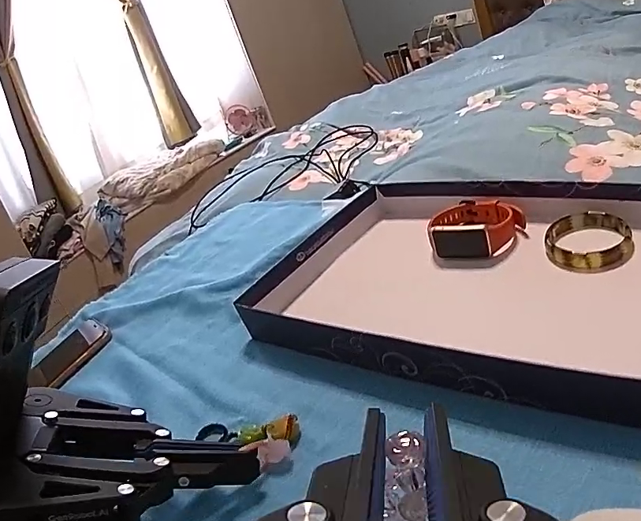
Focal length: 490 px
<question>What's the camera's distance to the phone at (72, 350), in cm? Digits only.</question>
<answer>45.4</answer>
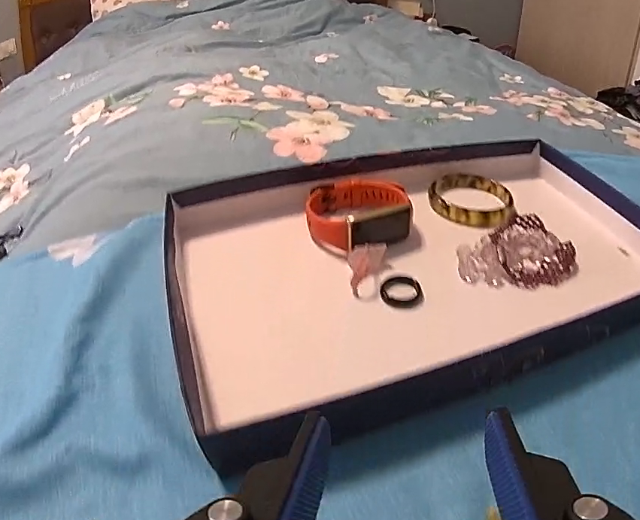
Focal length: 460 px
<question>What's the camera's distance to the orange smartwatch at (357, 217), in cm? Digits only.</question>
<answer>26.0</answer>
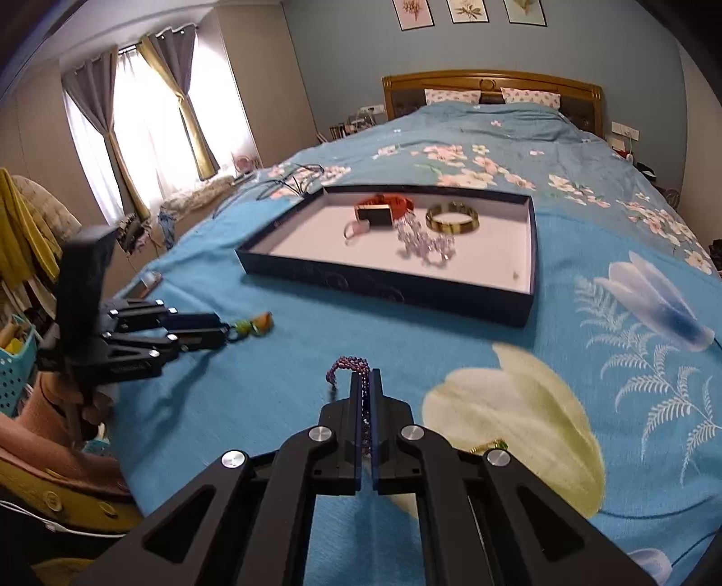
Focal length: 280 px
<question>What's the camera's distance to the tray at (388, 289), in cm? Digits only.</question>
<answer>21.2</answer>
